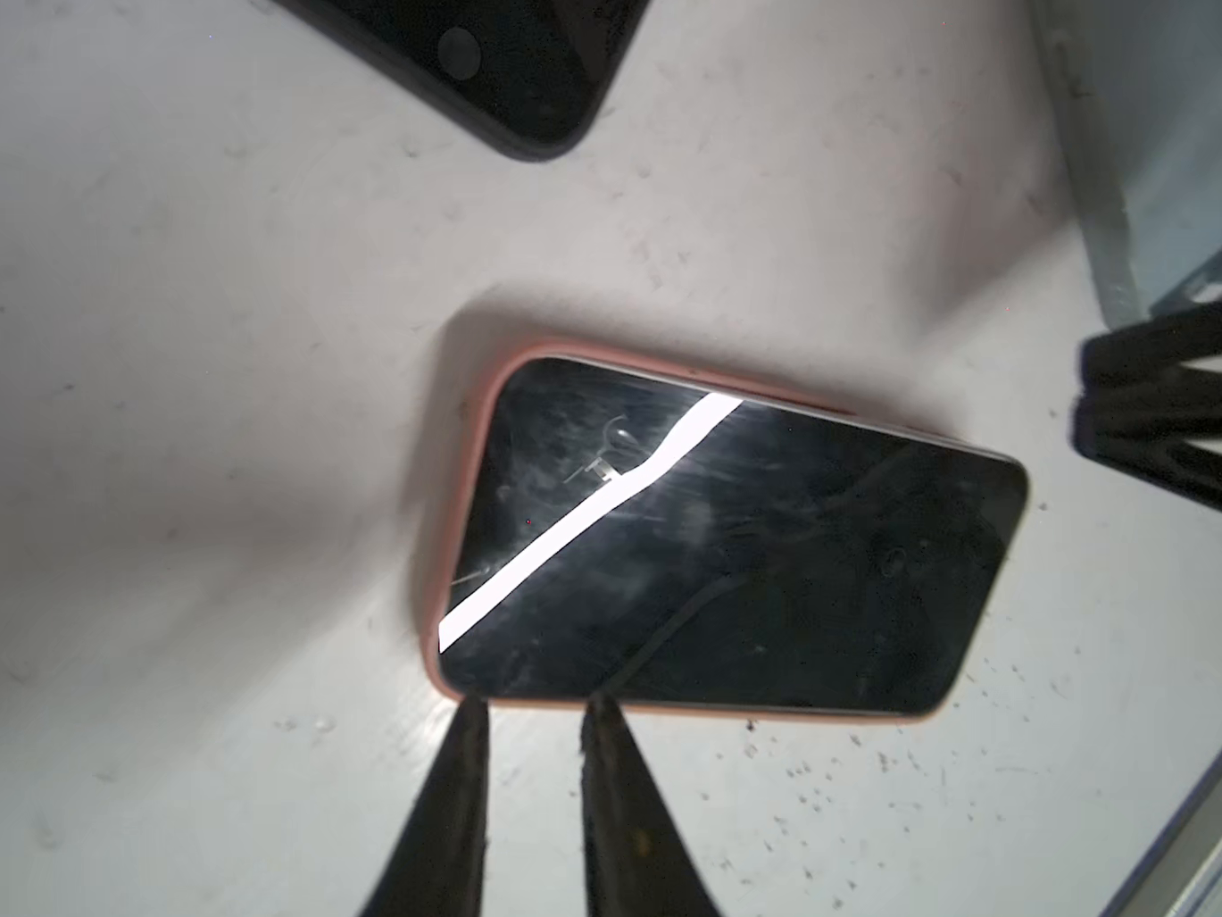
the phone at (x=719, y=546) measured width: 7.3 cm
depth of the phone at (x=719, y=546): 14.0 cm
